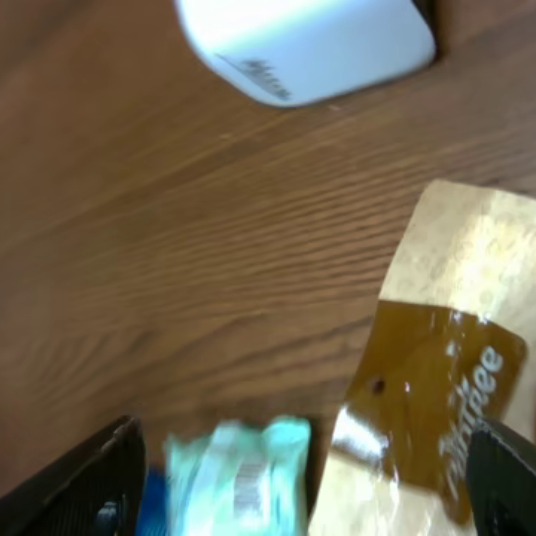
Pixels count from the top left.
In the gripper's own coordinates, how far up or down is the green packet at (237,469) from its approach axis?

Move 10.1 cm down.

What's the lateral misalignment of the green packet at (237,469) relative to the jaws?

From here, 3.0 cm to the left.

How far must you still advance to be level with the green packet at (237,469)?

Roughly 8.5 cm ahead of the tips.

